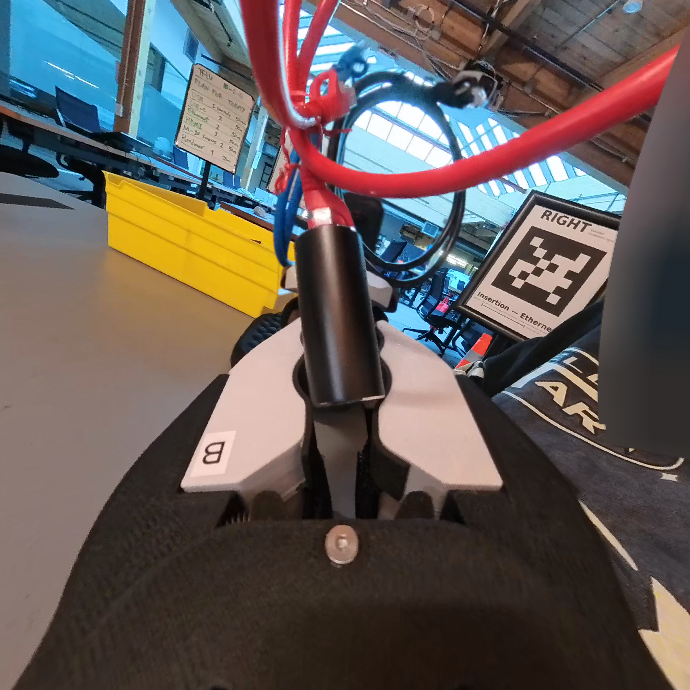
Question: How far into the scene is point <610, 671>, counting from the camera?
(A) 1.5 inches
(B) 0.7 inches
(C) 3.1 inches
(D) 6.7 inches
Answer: A

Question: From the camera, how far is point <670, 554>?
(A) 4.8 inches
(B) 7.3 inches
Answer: A

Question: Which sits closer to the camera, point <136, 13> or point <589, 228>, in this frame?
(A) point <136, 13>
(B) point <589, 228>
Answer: B

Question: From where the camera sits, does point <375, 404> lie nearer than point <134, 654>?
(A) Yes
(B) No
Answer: B

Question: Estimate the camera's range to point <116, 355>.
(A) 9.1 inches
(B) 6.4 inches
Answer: A

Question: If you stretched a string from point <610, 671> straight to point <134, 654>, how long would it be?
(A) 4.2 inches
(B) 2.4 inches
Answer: B

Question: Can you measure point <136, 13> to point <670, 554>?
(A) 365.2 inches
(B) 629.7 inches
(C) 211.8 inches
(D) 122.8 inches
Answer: C

